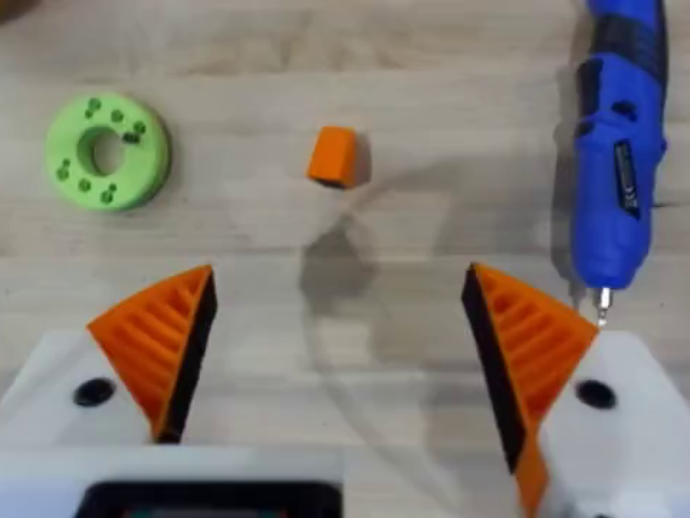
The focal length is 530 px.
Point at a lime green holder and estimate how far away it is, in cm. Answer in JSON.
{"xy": [94, 115], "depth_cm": 38.4}
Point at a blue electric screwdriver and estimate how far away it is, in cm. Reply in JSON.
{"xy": [621, 144], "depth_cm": 33.0}
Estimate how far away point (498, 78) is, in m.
0.375
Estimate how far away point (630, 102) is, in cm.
33.0
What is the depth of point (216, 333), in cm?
40.7
